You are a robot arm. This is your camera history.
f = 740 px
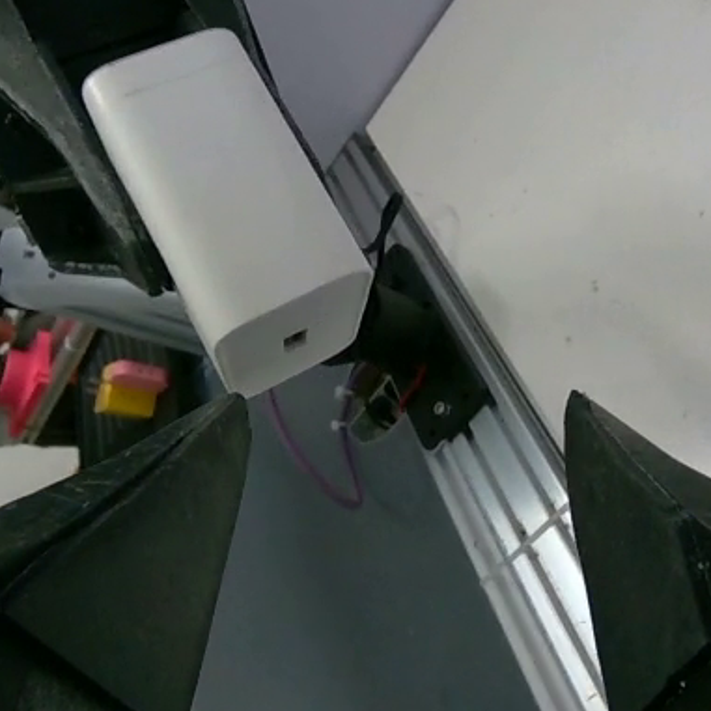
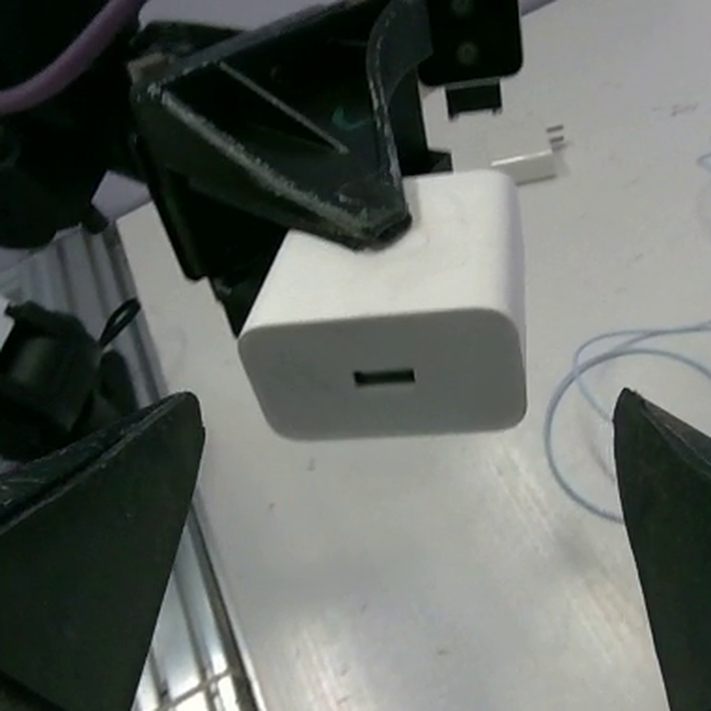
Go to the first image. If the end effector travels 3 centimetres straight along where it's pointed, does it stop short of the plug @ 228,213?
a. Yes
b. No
b

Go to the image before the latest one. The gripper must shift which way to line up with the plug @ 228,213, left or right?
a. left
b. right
a

